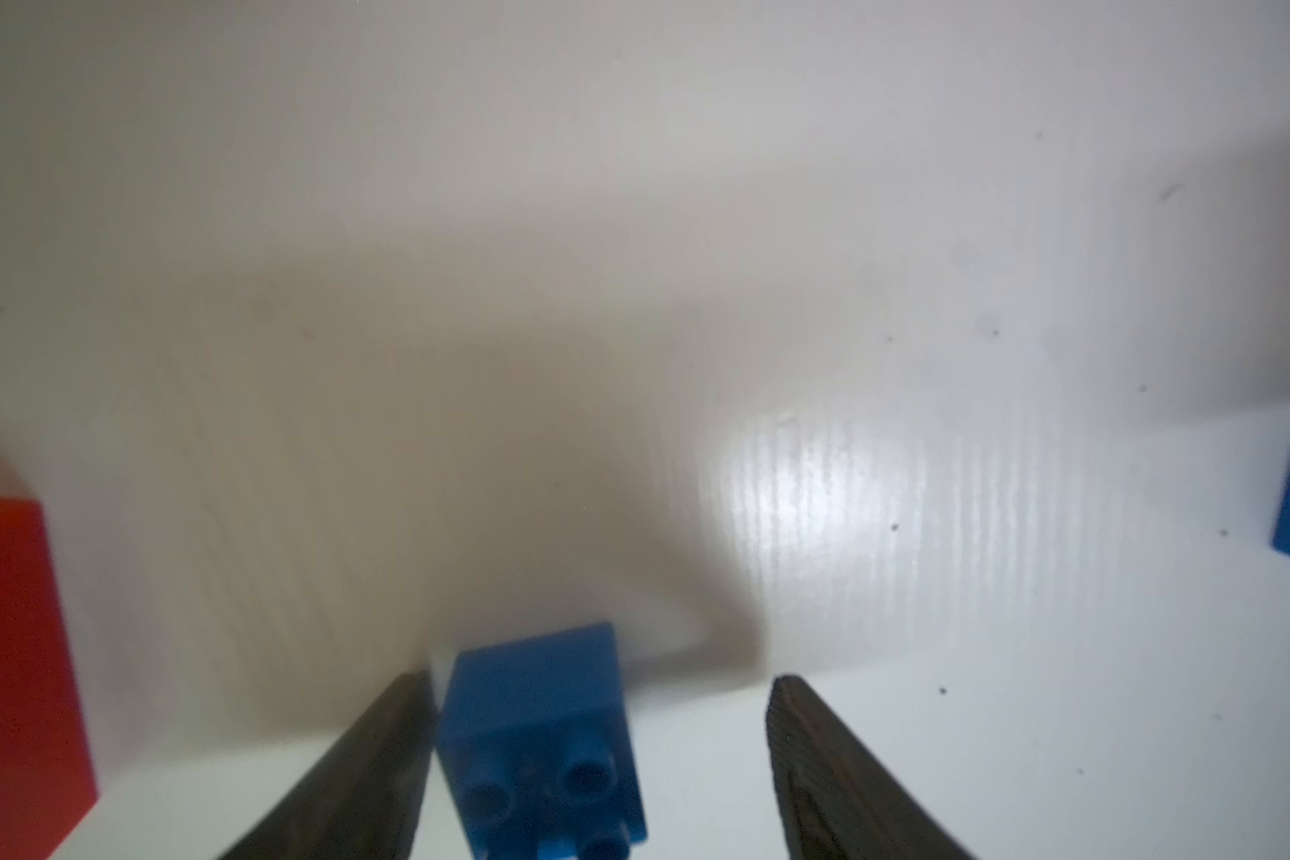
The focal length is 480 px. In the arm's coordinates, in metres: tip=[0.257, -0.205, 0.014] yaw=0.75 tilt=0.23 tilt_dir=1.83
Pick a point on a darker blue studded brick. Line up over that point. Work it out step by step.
Darker blue studded brick: pixel (532, 742)
Spot straight below the gripper: (600, 698)
Offset right in the image ≈ -0.012 m
Offset up in the image ≈ 0.007 m, ignoring height (the point only appears below the landing spot because of the viewpoint)
Image right, in the arm's axes = (cos(yaw), sin(yaw)) = (cos(0.75), sin(0.75)) = (0.732, 0.682)
Image up, in the arm's axes = (-sin(yaw), cos(yaw)) = (-0.682, 0.732)
Move = offset right × image right + offset up × image up = -0.012 × (0.732, 0.682) + 0.007 × (-0.682, 0.732) = (-0.014, -0.003) m
Goal = tip + move = (0.257, -0.205) + (-0.014, -0.003) = (0.243, -0.208) m
Length of the move = √((-0.014)² + (-0.003)²) = 0.014 m
Lined up already (within 0.02 m)? 0.014 < 0.02, so yes
